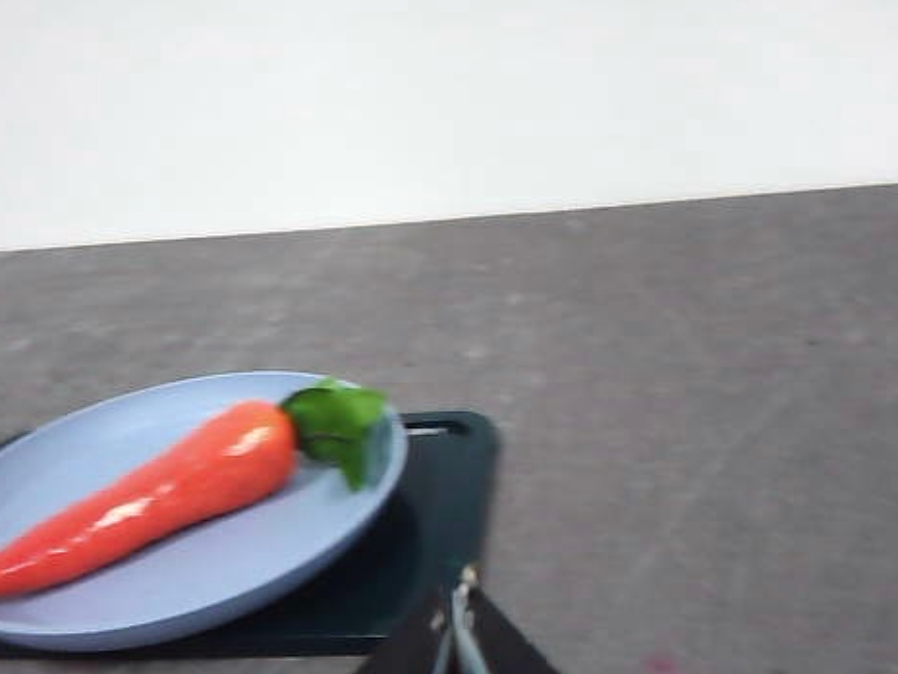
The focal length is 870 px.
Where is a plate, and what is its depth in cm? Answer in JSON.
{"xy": [230, 564], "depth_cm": 35.5}
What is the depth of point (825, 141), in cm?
70.6
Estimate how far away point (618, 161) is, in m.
0.732
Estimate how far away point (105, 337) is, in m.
0.612
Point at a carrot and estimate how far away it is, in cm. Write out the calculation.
Position in the image: (238, 458)
Edges: (22, 535), (375, 419)
Size in pixels = sqrt((375 - 22)**2 + (535 - 419)**2) = 372 px
True size ~ 14.8 cm
Distance = focal length * true size / size in pixels = 870 * 14.8 / 372 = 34.6 cm
